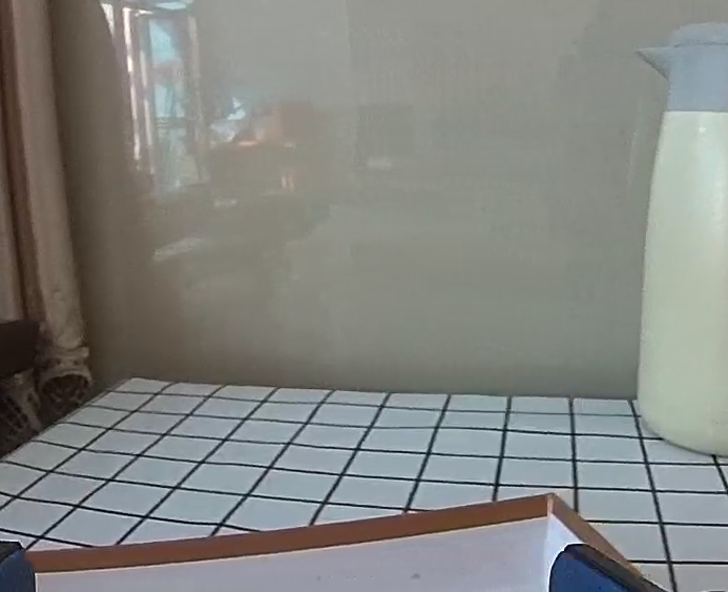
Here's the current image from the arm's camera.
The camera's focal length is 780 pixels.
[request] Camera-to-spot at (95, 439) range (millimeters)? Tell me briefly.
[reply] 531mm from the camera.
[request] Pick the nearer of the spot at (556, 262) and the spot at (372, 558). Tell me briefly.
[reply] The spot at (372, 558), by the look of it.
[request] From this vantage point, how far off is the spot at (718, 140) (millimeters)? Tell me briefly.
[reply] The spot at (718, 140) sits about 434mm away.
